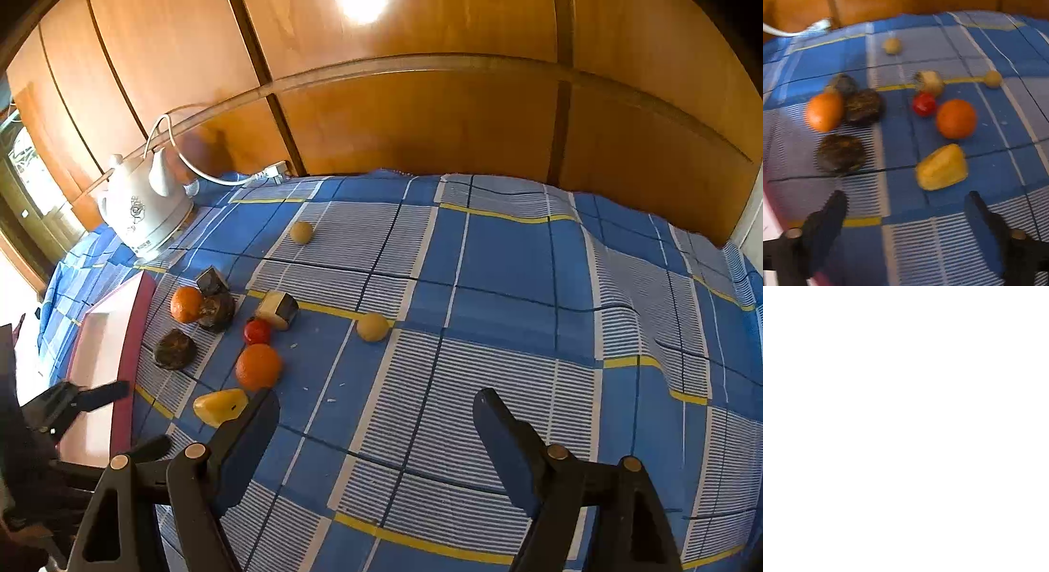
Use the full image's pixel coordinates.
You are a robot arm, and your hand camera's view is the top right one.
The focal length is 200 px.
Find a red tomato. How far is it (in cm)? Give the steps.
Pixel: (924, 104)
Edge pixels: (921, 116), (927, 92)
Apparent size = √((927 − 921)² + (116 − 92)²) = 25 px
True size ≈ 2.6 cm
Depth = focal length × true size ÷ apparent size = 200 × 2.6 ÷ 25 = 20.8 cm
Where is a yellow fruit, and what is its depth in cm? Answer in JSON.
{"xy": [942, 166], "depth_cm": 15.6}
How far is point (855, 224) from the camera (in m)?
0.15
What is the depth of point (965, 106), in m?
0.18
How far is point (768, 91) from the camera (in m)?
0.26
